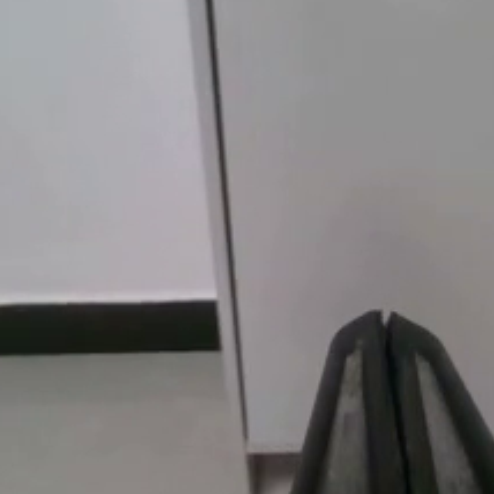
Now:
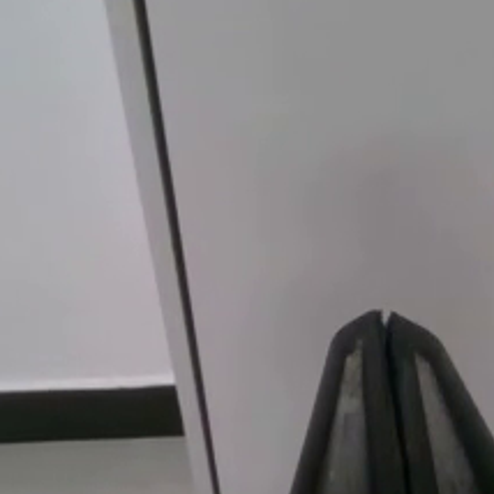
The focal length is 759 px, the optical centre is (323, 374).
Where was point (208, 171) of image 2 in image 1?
[261, 37]
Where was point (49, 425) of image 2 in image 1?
[83, 336]
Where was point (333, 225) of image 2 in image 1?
[349, 85]
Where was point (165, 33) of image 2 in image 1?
out of view
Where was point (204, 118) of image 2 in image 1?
out of view
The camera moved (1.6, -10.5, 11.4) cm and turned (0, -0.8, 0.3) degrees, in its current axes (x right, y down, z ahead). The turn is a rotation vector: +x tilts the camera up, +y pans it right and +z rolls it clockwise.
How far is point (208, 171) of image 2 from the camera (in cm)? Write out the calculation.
In image 1: (261, 37)
Lens distortion: small
Corrected for the turn = (261, 37) rotated by (0, 0.8, -0.3) degrees = (270, 38)
Shift in y = 38 − 171 = -133 px
Pixels from centre = 38 − 374 = -336 px
Depth = (focal length × move down − pixels from centre × move ahead) ÷ shift = (759 × (-10.5) − (-336) × 11.4) ÷ (-133) = (-7969.5 − (-3830.4)) ÷ (-133) = -4139.1 ÷ (-133) = 31.1 cm
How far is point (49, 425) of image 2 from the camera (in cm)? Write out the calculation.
In image 1: (83, 336)
Lens distortion: small
Corrected for the turn = (83, 336) rotated by (0, 0.8, -0.3) degrees = (94, 337)
Shift in y = 337 − 425 = -88 px
Pixels from centre = 337 − 374 = -37 px
Depth = (focal length × move down − pixels from centre × move ahead) ÷ shift = (759 × (-10.5) − (-37) × 11.4) ÷ (-88) = (-7969.5 − (-421.8)) ÷ (-88) = -7547.7 ÷ (-88) = 85.8 cm
